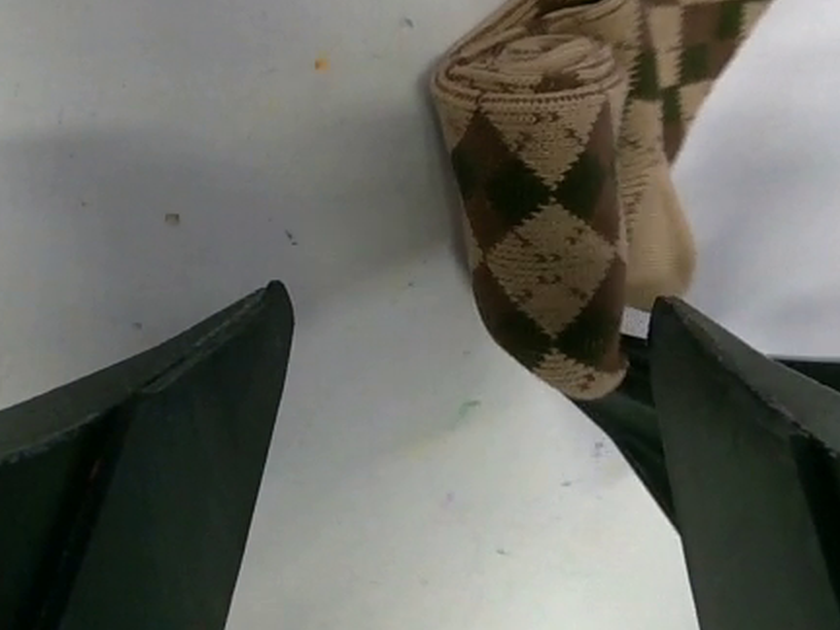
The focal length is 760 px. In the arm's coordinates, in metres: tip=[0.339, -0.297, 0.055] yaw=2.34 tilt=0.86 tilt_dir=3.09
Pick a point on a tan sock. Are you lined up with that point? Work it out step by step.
Tan sock: at (568, 98)
Spot straight below the gripper: (360, 247)
Error right in the image: about 0.026 m
Error up in the image: about 0.039 m
Image right, in the arm's axes = (cos(yaw), sin(yaw)) = (cos(2.34), sin(2.34)) = (-0.696, 0.718)
Image up, in the arm's axes = (-sin(yaw), cos(yaw)) = (-0.718, -0.696)
Move = error right * image right + error up * image up = 0.026 * (-0.696, 0.718) + 0.039 * (-0.718, -0.696) = (-0.046, -0.008) m
New position = tip + move = (0.339, -0.297) + (-0.046, -0.008) = (0.293, -0.305) m
Length of the move = sqrt((-0.046)^2 + (-0.008)^2) = 0.047 m
Lined up (within 0.02 m)? 0.047 >= 0.02, so no
